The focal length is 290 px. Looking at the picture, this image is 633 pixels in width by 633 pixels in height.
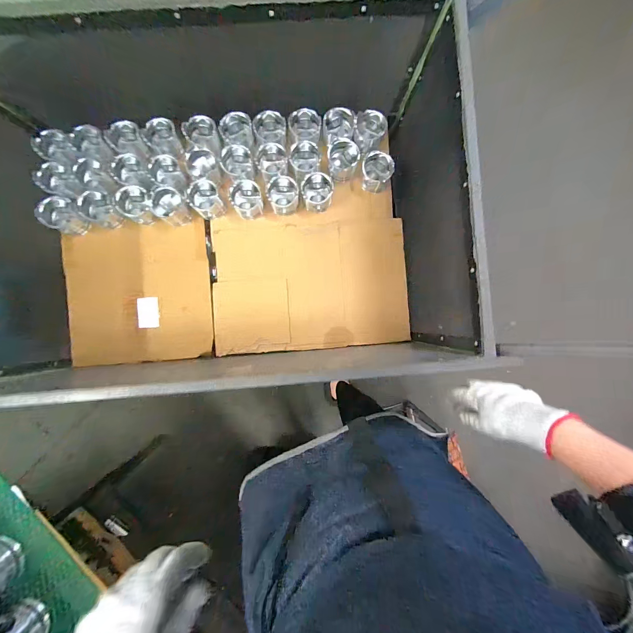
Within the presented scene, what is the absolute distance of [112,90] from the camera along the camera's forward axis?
2.783ft

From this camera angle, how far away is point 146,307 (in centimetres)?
88.8

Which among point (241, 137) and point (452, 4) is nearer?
point (452, 4)

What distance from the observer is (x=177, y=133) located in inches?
32.95

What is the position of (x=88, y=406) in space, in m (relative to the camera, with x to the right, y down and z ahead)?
(-0.909, 0.361, 1.174)

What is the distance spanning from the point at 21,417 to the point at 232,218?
3.285 feet

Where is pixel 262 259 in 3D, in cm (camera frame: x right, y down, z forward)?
(-17.0, -18.0, 91.9)

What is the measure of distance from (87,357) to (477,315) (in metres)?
1.064

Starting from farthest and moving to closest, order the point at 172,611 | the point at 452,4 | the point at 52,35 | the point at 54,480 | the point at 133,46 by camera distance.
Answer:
the point at 54,480 > the point at 133,46 > the point at 52,35 > the point at 452,4 > the point at 172,611

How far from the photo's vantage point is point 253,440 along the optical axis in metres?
1.158

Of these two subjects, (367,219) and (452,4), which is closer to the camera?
(452,4)

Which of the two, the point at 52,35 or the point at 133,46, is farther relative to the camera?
the point at 133,46

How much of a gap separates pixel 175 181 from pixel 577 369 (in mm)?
1059

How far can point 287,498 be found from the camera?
490 mm

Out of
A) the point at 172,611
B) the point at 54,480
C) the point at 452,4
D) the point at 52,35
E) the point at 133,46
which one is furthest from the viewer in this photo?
the point at 54,480

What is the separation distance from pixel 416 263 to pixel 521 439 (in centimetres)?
62.8

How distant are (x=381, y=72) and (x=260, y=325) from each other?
758 mm

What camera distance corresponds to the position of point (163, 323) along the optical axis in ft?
2.931

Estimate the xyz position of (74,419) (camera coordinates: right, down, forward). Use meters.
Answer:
(-0.942, 0.400, 1.144)

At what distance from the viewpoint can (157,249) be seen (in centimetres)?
89.4

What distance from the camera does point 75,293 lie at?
89.1 cm

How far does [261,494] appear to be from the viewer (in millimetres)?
541

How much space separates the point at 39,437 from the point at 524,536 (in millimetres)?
1534
